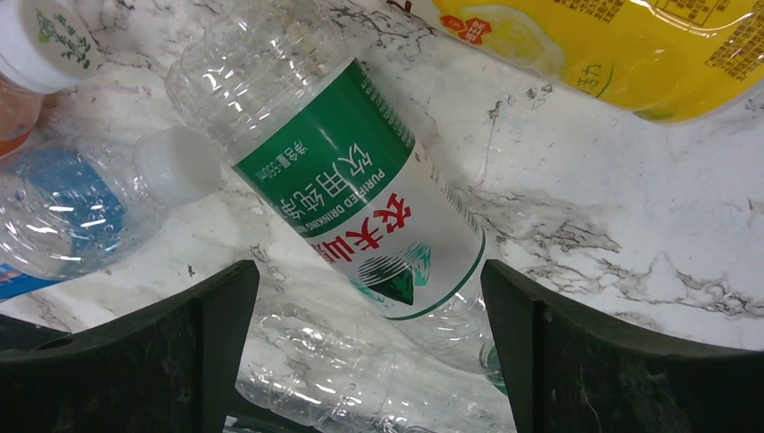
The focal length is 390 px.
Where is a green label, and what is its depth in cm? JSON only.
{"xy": [332, 157], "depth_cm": 12.8}
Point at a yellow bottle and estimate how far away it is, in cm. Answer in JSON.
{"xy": [661, 56], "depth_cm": 10.2}
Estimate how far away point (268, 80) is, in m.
0.118
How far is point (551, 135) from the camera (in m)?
0.184
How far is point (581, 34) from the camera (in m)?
0.104
